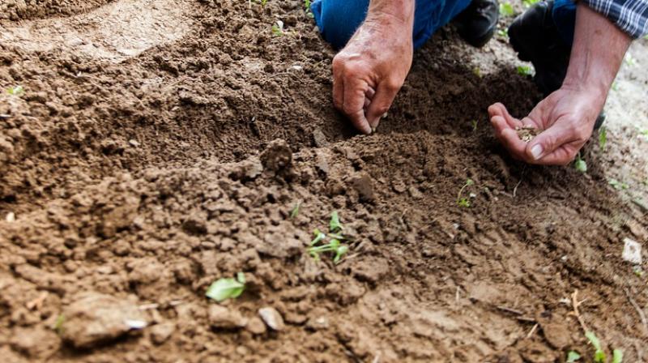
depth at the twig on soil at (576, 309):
31 inches
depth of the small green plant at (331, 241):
30 inches
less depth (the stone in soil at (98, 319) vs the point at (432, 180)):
the stone in soil at (98, 319)
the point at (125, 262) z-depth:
27 inches
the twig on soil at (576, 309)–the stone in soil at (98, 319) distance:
22 inches
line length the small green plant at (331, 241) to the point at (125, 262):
9 inches
